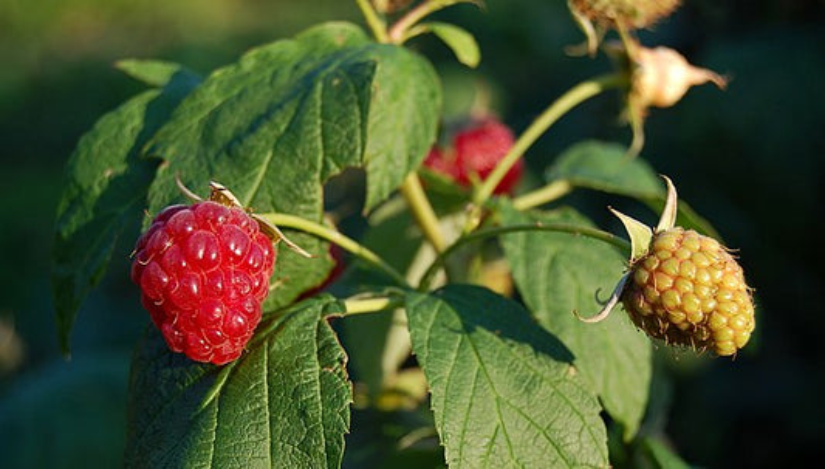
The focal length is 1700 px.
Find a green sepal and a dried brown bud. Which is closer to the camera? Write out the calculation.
Green sepal: pixel (669, 208), depth ≈ 22.0 cm
Dried brown bud: pixel (666, 78), depth ≈ 26.4 cm
Compare the depths: 22.0 < 26.4
Closer to the camera: green sepal
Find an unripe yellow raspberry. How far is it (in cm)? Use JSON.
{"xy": [691, 293], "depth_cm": 20.8}
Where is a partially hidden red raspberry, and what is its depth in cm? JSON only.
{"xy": [205, 277], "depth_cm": 21.3}
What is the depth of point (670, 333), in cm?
21.1
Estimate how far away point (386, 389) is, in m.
0.296
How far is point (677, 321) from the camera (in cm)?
20.9
